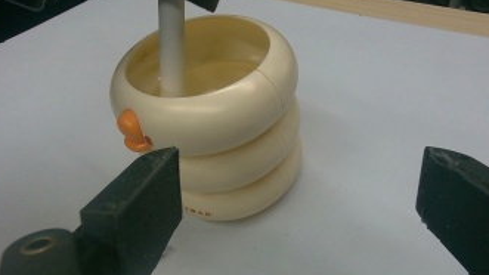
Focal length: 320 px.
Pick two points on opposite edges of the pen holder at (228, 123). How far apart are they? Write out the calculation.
True span ≈ 12.2 cm
Edges: (201, 19), (209, 219)
Span in the image = √((209 - 201)² + (219 - 19)²) = 200 px
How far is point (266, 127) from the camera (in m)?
0.159
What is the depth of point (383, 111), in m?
0.257
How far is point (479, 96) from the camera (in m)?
0.255
